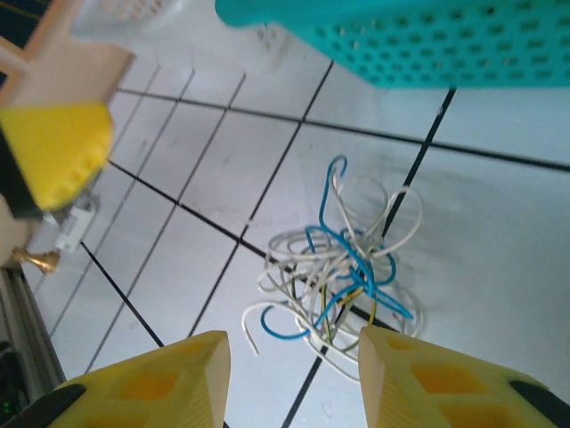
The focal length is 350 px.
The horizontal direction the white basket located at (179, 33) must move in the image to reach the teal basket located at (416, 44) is right.
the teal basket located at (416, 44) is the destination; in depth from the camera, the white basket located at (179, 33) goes closer
